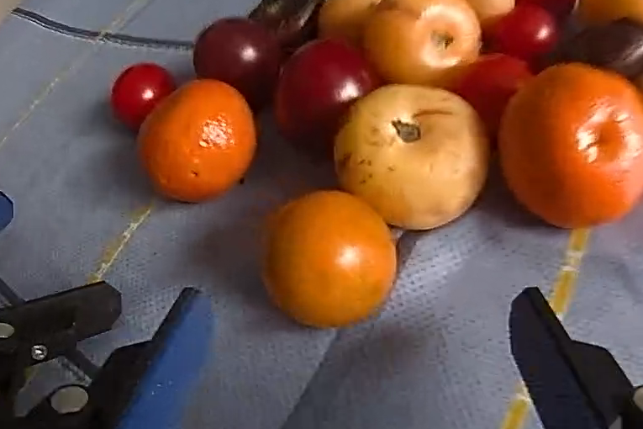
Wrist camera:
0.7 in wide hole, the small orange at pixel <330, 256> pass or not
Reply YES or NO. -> NO
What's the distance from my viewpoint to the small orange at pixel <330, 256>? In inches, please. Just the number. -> 5.3
